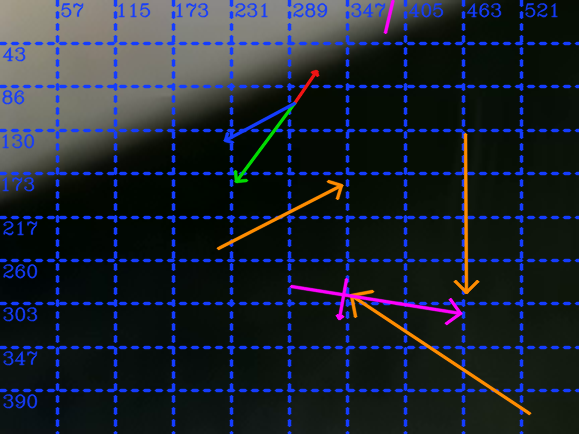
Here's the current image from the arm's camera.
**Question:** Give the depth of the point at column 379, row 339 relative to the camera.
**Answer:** Somewhere near 25.4 cm.

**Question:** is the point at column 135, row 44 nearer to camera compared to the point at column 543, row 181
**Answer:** yes

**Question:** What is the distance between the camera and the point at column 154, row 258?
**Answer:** About 25.4 cm.

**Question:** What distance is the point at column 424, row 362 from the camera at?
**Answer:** Estimated at 25.4 cm.

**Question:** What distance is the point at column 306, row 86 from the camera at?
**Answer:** About 26.6 cm from the camera.

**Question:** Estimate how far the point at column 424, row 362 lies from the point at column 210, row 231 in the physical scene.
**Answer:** Straight line: 6.9 cm.

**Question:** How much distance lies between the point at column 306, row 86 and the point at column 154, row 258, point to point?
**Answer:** They're about 6.7 cm apart.

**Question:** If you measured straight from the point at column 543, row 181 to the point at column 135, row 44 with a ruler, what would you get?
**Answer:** 13.7 cm

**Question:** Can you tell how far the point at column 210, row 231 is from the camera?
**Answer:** It's 25.7 cm away.

